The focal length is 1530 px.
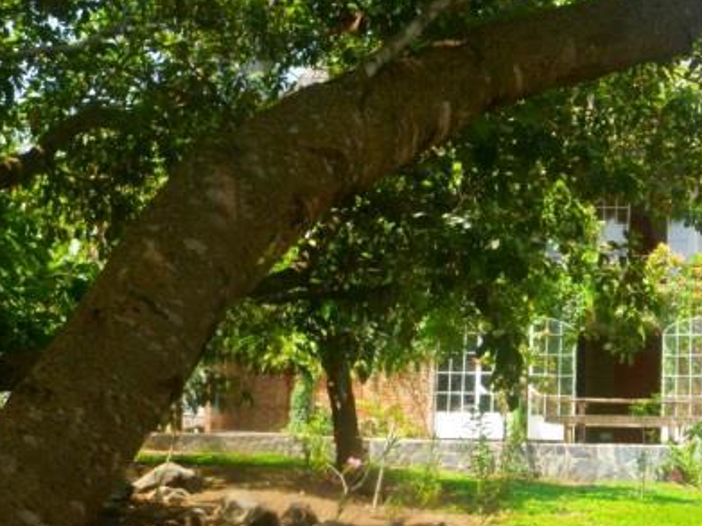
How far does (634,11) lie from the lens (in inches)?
145

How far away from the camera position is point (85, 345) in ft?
8.07

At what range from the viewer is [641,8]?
3706 mm

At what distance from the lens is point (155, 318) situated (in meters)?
2.49

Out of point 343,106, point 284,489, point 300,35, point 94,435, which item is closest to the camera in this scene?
point 94,435

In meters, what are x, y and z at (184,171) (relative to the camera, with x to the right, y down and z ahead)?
(-0.30, -0.17, 2.76)

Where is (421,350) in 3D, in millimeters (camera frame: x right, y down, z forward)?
(618, 783, 13748)

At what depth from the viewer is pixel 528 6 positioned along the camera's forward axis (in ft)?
18.8

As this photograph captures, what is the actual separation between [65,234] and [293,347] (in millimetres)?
3284

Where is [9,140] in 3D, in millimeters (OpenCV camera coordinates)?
(-1772, -634, 7854)

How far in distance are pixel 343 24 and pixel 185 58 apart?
2.46ft

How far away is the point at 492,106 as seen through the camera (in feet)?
11.3

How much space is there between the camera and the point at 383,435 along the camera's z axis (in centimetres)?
1474

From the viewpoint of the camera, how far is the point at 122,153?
735cm

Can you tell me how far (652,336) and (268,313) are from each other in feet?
35.4

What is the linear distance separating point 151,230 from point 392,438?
940cm

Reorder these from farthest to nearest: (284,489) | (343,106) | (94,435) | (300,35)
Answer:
(284,489), (300,35), (343,106), (94,435)

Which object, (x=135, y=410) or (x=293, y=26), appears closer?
(x=135, y=410)

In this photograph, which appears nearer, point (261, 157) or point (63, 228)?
point (261, 157)

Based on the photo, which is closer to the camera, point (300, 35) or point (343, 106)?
point (343, 106)

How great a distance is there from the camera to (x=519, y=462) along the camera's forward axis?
44.7ft

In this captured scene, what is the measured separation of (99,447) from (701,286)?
15.7m

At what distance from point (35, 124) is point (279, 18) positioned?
1399mm
